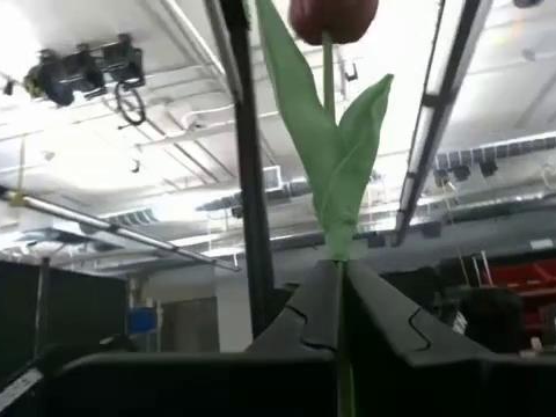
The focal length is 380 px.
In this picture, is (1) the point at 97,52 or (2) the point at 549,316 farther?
(2) the point at 549,316

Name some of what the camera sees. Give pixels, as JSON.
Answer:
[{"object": "bud", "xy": [331, 17]}]

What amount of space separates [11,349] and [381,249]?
3770mm

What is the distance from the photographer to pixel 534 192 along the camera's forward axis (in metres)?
4.25

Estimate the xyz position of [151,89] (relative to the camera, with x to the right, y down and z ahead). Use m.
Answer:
(-0.954, -0.899, 2.908)

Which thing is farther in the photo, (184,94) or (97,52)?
(184,94)

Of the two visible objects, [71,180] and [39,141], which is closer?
[39,141]

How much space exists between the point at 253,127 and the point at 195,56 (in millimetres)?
2166

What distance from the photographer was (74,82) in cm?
248.3

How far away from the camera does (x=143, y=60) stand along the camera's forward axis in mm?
2601

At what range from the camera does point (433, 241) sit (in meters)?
4.51

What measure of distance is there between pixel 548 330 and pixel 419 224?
1.95 m

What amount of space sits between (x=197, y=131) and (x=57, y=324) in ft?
6.13

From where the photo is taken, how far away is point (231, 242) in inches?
192.06

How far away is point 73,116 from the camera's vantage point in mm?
3009

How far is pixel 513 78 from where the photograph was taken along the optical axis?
298.4 cm

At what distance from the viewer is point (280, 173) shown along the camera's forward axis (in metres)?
4.04

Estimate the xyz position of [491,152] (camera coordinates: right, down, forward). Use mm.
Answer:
(2283, -600, 3823)
